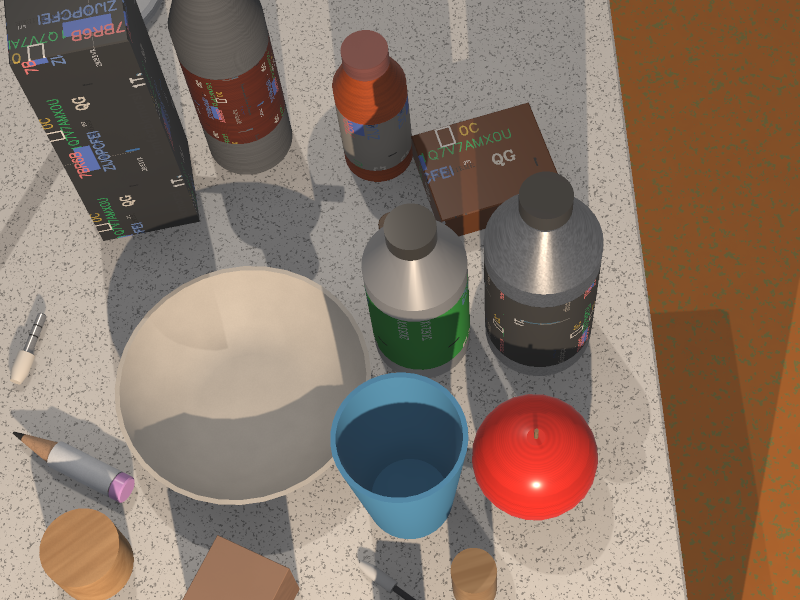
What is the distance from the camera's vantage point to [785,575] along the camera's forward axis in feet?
5.799

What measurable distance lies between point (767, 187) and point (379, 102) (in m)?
1.255

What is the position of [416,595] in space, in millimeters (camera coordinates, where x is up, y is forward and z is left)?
(-178, 837, -10)

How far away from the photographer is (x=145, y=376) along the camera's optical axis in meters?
0.888

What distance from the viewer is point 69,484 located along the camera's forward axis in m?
0.882

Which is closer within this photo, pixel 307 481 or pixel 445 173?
pixel 307 481

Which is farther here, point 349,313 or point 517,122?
point 517,122

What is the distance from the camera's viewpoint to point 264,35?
2.854 ft

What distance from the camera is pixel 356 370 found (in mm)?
875

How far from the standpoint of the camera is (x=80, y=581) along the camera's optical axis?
815 millimetres

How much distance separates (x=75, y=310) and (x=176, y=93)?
182 mm

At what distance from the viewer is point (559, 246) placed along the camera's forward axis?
77.2cm

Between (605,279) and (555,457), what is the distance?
6.60 inches

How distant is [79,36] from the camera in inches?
30.59

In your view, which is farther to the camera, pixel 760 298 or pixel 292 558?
pixel 760 298

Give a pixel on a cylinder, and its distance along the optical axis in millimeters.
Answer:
(474, 575), 799 millimeters

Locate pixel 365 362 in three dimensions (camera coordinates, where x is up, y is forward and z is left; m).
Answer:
(-0.039, 0.865, 0.021)

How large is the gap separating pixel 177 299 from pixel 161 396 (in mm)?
63
